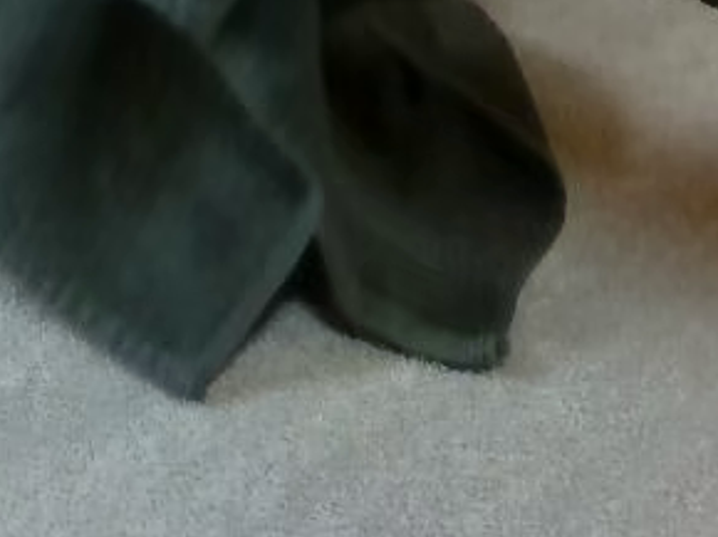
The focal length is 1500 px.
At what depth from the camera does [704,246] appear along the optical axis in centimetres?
59.6

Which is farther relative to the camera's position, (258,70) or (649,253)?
(649,253)

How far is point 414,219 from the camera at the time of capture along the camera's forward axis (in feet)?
1.887

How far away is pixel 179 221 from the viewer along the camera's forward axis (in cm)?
52.7

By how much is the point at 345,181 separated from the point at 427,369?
0.260 ft

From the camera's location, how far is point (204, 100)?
0.524 metres

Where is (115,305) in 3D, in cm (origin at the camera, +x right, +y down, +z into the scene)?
(-8.5, 1.3, 52.8)

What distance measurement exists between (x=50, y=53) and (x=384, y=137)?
133 mm

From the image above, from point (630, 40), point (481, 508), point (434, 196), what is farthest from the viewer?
point (630, 40)

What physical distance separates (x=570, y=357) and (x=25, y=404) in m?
0.192

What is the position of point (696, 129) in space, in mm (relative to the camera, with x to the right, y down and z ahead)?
(146, -60, 657)

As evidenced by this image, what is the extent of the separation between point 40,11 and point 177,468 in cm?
16.1

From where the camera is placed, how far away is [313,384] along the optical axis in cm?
52.4

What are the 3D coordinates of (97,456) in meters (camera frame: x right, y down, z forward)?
(-0.086, 0.062, 0.493)

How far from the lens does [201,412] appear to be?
1.679ft

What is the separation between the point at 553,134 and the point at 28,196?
229mm

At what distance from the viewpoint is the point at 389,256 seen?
55.3 cm

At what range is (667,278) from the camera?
0.579 meters

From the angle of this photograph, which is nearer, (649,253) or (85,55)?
(85,55)

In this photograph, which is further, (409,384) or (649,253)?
(649,253)

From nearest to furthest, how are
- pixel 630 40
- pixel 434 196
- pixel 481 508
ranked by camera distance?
1. pixel 481 508
2. pixel 434 196
3. pixel 630 40

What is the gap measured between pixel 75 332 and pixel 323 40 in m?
0.141

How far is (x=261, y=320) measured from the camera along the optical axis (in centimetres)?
54.8
